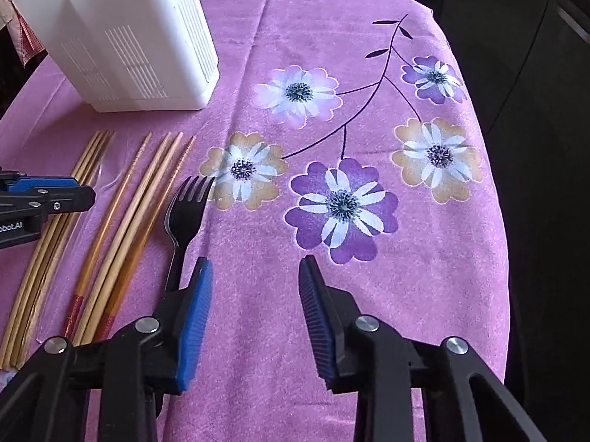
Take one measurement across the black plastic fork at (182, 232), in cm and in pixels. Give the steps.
Physical span ~ 2.2 cm
Edges: (164, 227), (195, 236)
Span in pixels = sqrt((195 - 164)**2 + (236 - 227)**2) = 32 px
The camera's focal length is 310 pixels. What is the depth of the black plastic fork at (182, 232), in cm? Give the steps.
Depth = focal length * physical span / span in pixels = 310 * 2.2 / 32 = 21.3 cm
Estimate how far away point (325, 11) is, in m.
0.305
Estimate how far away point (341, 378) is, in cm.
6.4
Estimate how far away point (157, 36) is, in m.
0.184
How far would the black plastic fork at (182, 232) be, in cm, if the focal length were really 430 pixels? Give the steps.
Depth = focal length * physical span / span in pixels = 430 * 2.2 / 32 = 29.6 cm
